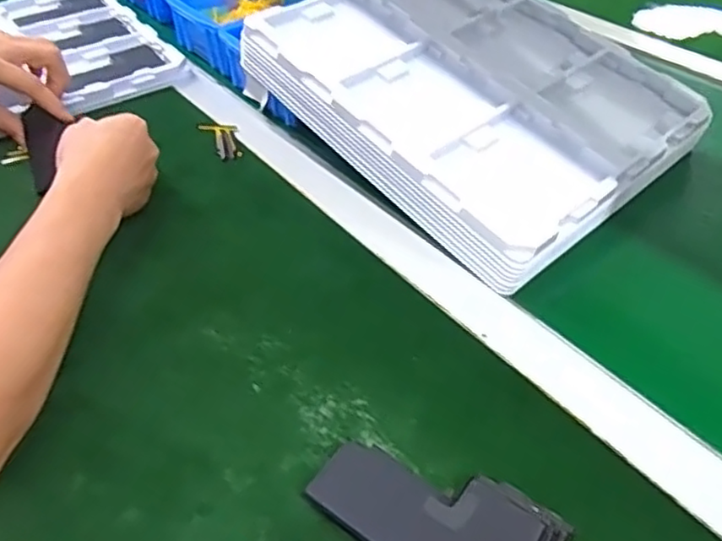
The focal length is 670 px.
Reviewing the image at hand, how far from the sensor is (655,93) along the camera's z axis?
1.939 feet

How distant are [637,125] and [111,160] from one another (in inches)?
16.79

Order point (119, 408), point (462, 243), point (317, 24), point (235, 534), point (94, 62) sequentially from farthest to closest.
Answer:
point (94, 62) > point (317, 24) > point (462, 243) > point (119, 408) > point (235, 534)

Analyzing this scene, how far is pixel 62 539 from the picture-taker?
0.35 m

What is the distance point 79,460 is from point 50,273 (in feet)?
0.36

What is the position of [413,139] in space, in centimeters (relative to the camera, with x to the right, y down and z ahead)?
(4.0, -9.9, 50.0)

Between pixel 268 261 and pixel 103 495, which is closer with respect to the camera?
pixel 103 495

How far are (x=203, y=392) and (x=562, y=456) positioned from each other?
0.21 meters

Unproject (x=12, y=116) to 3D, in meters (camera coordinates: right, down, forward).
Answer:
(-0.310, -0.137, 0.588)

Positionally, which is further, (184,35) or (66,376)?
(184,35)

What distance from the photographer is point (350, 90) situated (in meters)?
0.53

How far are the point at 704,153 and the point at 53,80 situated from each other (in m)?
0.59

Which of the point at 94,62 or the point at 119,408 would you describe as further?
the point at 94,62

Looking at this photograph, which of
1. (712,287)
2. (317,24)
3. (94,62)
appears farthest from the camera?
(94,62)

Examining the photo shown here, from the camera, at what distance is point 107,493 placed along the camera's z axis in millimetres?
368

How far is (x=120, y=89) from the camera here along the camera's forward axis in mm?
673

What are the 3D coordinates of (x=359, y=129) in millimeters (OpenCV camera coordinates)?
(-1, -108, 504)

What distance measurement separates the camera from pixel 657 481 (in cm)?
37.5

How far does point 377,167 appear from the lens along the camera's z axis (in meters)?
0.50

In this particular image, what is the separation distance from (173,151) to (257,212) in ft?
0.37

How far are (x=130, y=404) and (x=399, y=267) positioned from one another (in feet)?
0.67

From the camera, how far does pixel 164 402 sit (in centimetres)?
40.9

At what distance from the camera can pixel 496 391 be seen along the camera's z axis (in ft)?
1.39
